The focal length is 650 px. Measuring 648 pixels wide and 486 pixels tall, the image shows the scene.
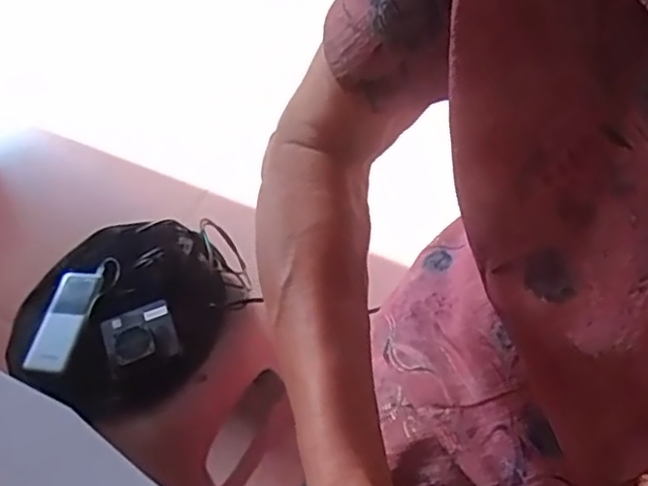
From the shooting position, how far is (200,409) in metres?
0.819

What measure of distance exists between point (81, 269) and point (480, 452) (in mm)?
587

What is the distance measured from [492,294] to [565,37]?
13.4cm

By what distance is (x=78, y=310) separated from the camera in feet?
2.513

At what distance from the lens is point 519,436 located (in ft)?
1.321

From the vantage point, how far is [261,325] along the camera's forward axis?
32.18 inches

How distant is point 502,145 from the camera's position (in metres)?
0.263

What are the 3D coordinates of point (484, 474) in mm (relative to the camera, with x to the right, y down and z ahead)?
(100, 144, 407)

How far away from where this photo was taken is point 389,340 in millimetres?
485

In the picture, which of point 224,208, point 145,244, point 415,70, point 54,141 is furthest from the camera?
point 54,141

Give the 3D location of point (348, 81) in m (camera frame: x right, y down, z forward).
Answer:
(0.012, -0.078, 0.310)

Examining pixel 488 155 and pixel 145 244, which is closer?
pixel 488 155

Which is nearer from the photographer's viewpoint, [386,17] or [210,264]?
[386,17]

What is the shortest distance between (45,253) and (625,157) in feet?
5.309

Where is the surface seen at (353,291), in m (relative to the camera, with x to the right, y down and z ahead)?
(0.014, 0.024, 0.317)

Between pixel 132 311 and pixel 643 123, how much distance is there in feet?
2.121

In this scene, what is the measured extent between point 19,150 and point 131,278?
95.1 cm

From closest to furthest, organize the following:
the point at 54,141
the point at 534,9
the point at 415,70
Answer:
the point at 534,9 → the point at 415,70 → the point at 54,141

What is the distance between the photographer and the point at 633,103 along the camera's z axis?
0.221 meters

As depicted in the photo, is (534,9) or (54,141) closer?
(534,9)

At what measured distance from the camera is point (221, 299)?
794 mm

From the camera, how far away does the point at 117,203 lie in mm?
1563

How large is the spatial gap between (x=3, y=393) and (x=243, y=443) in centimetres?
60.8
